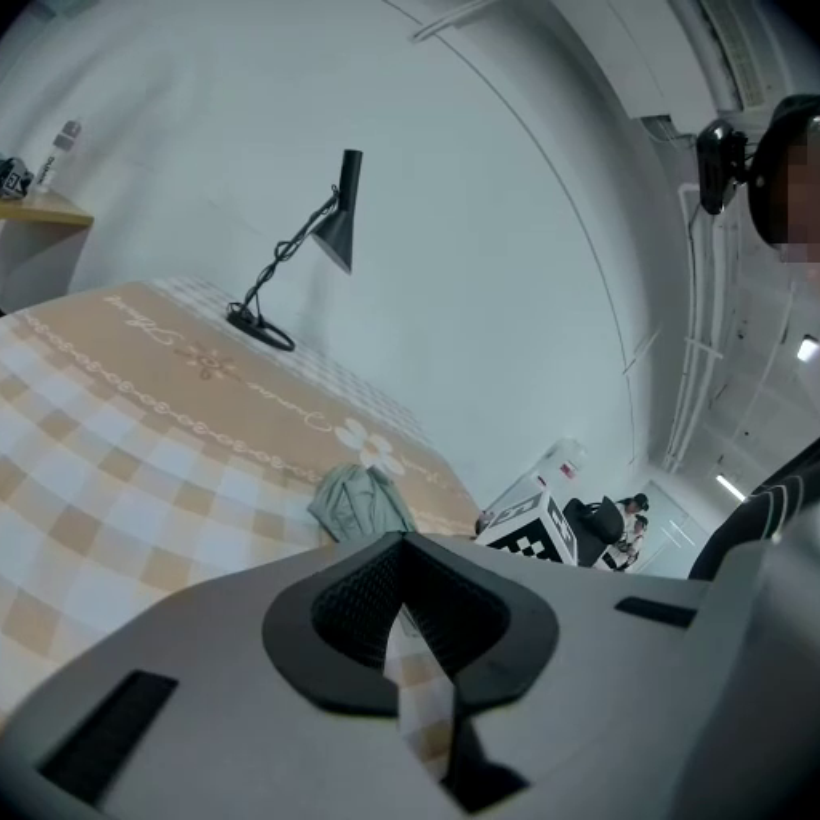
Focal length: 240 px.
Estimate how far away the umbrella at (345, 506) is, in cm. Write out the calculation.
Real span ≈ 10.4 cm
Edge pixels: (311, 515), (398, 493)
Span in pixels = sqrt((398 - 311)^2 + (515 - 493)^2) = 90 px
Distance = focal length * real span / span in pixels = 240 * 10.4 / 90 = 27.7 cm
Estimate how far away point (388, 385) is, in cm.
103.5
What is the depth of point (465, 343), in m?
1.042
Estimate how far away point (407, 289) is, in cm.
86.9
